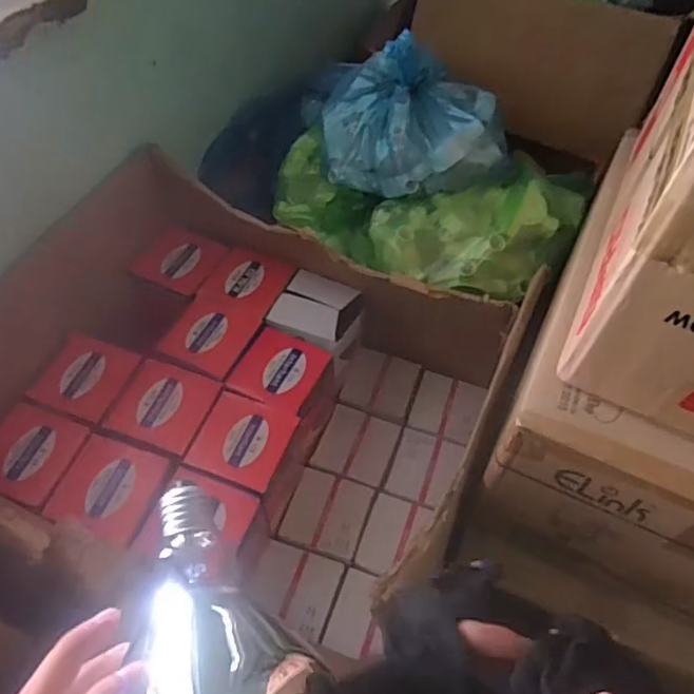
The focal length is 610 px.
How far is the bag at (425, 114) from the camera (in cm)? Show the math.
Endpoints: (321, 116), (500, 116)
Real size ≈ 25.5 cm
Size in pixels = 500 - 321 = 179 px
Depth = focal length * real size / size in pixels = 610 * 25.5 / 179 = 86.9 cm
